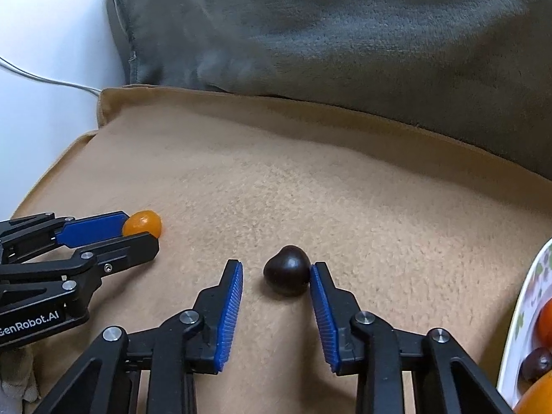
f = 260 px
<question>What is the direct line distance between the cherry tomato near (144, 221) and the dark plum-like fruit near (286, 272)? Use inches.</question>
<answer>4.0 inches</answer>
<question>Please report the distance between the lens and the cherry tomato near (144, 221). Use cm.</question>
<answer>It's roughly 15.7 centimetres from the lens.</answer>
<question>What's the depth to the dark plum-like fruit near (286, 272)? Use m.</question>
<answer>Approximately 0.122 metres.</answer>
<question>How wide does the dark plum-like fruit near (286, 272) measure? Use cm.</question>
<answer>Approximately 2.4 centimetres.</answer>
